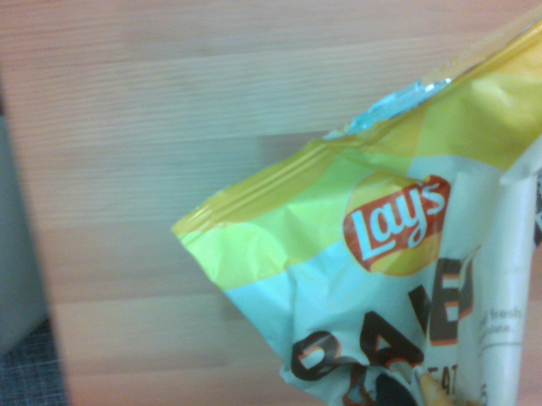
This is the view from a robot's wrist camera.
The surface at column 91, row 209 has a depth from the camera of 27.2 cm.
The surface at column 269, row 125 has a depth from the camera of 27.1 cm.
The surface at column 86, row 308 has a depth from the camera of 27.5 cm.
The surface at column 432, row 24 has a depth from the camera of 27.1 cm.
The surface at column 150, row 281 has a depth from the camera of 27.6 cm.
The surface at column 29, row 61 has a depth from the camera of 26.9 cm.
